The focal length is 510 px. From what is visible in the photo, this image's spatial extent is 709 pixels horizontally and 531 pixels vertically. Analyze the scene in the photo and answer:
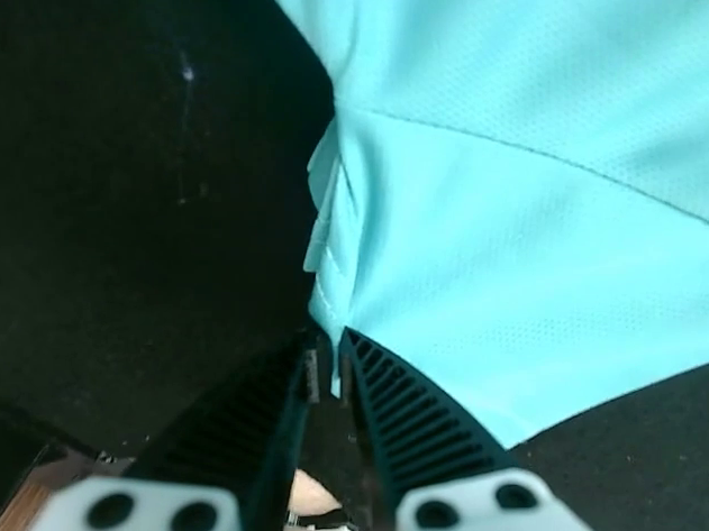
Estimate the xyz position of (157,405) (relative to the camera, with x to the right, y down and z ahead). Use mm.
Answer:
(-77, 55, 201)

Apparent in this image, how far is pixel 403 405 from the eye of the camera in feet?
0.329

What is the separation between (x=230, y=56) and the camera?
0.127m

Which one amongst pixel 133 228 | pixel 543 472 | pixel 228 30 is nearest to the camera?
pixel 228 30

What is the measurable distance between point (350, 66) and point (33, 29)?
0.082 meters

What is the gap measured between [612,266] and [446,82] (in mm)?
67

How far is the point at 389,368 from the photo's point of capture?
112mm

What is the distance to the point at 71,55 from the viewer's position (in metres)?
0.129

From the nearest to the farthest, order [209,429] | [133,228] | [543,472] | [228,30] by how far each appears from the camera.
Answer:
1. [209,429]
2. [228,30]
3. [133,228]
4. [543,472]

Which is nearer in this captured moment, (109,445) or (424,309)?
(424,309)

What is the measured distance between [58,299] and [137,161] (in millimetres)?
64

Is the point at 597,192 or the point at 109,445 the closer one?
the point at 597,192

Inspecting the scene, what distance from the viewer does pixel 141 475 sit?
8.2cm

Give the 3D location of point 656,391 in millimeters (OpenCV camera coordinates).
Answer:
(104, 43, 178)

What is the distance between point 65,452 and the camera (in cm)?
22.0

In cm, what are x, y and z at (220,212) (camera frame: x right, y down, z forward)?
(-4.0, -1.6, 15.1)

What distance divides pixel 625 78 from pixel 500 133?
0.094 feet

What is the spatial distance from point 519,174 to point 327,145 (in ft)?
0.162

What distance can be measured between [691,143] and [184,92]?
0.126m

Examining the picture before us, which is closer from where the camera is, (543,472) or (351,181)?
(351,181)

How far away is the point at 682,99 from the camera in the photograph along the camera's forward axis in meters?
0.117

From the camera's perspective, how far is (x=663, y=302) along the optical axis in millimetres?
142

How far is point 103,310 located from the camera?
0.576 feet
